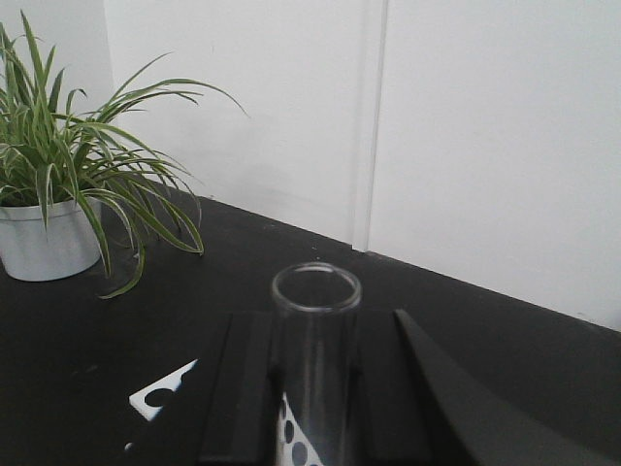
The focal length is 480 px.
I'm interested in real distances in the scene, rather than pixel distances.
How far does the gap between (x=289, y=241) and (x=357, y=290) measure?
808mm

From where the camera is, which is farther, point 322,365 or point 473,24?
point 473,24

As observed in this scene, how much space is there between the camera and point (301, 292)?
0.344 feet

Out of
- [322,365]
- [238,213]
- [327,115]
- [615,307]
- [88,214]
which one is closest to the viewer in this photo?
[322,365]

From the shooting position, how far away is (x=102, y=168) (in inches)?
29.49

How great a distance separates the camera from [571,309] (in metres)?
0.701

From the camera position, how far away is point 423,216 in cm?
79.8

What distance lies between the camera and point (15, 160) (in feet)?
2.151

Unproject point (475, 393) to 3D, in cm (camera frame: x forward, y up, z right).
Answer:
(8.0, -2.9, 2.7)

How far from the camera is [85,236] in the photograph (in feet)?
2.487

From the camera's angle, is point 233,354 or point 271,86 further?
point 271,86

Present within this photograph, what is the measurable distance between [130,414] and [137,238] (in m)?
0.316

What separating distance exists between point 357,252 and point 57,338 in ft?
1.611

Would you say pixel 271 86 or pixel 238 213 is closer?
pixel 271 86

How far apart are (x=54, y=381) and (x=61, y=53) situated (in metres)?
0.829

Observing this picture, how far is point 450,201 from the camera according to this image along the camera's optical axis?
76.2 cm

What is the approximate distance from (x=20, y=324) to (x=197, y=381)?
2.185 ft

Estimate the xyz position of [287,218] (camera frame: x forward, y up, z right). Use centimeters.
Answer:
(98.3, -0.4, -4.6)

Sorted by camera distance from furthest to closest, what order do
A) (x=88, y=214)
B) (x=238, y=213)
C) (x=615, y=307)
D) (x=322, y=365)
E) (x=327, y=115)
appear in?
(x=238, y=213) > (x=327, y=115) > (x=615, y=307) > (x=88, y=214) > (x=322, y=365)

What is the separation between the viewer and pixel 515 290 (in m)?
0.742

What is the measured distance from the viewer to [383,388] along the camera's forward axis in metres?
0.089

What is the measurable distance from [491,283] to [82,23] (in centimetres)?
104.2

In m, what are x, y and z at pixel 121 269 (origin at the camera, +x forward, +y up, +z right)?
(0.785, -0.086, -0.307)
